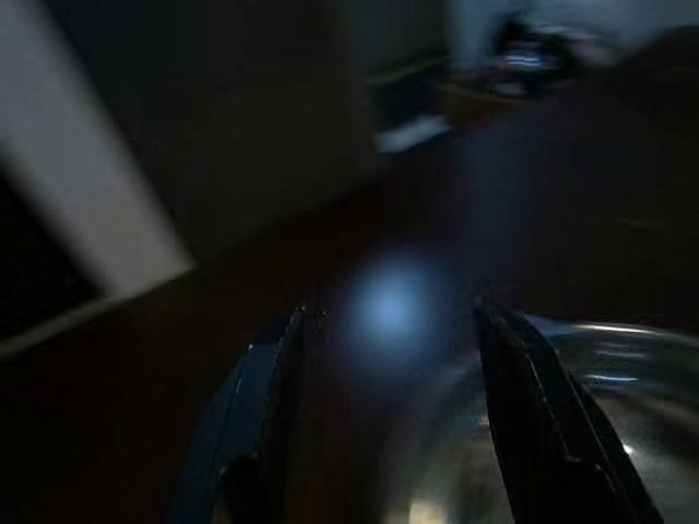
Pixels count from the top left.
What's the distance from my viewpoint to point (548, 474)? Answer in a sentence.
From the viewpoint of this photo, point (548, 474) is 0.072 metres away.
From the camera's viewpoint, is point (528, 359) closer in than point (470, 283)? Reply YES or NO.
YES
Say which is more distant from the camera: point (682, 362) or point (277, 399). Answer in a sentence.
Of point (682, 362) and point (277, 399), the one sitting further away is point (682, 362).
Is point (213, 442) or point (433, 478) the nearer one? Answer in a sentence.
Of point (213, 442) and point (433, 478), the lower depth value goes to point (213, 442).
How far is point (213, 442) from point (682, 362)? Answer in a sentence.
Between point (213, 442) and point (682, 362), the distance is 0.230 metres.
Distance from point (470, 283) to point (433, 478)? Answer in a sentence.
The Euclidean distance from point (433, 478) to point (470, 283) measures 0.162 metres.
